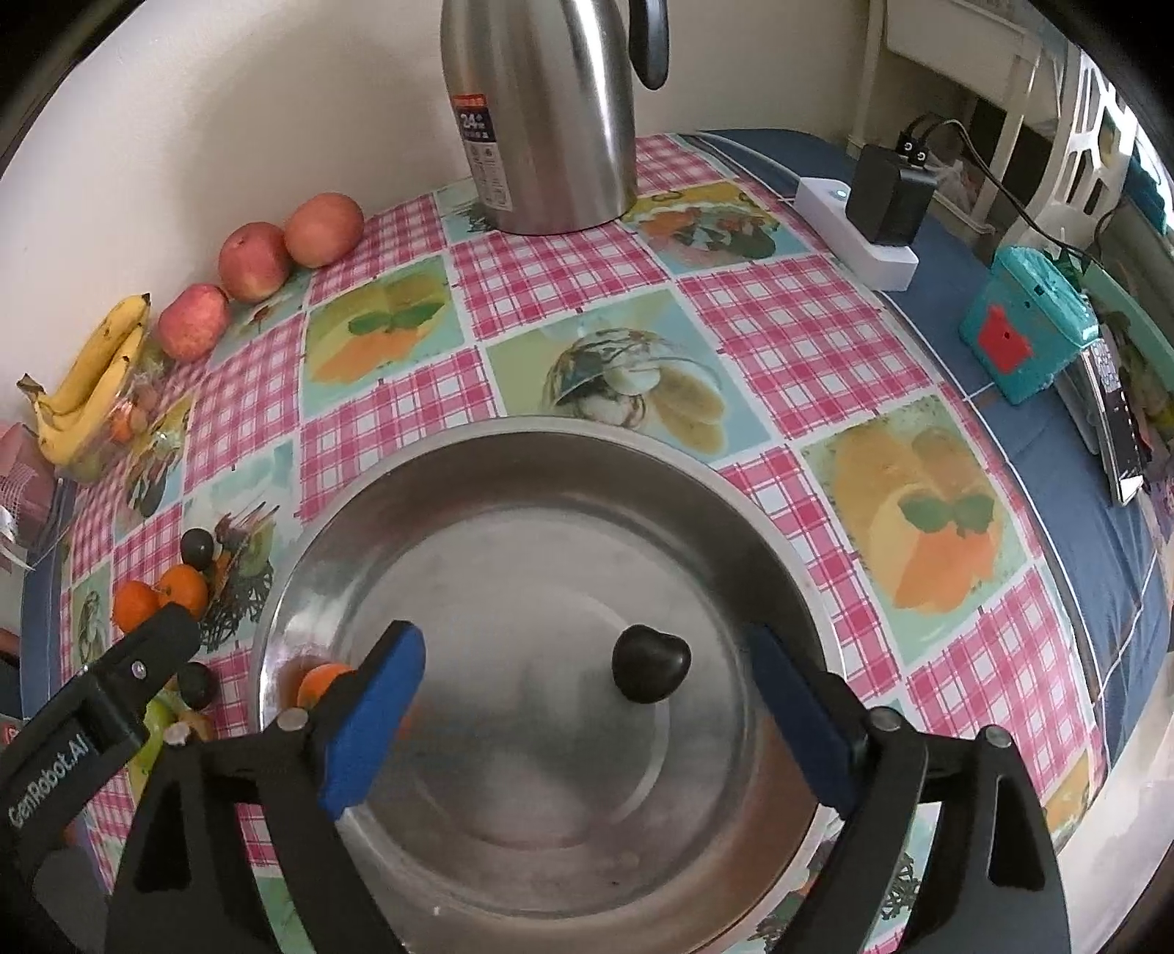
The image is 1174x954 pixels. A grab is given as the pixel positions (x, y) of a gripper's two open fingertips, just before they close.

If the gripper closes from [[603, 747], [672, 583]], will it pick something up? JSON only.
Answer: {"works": true}

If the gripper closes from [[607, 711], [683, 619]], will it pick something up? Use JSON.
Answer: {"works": true}

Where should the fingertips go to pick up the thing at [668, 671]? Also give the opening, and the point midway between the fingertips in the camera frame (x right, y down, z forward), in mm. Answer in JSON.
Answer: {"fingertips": [[600, 617], [689, 713]], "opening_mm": 51, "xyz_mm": [23, 61, 163]}

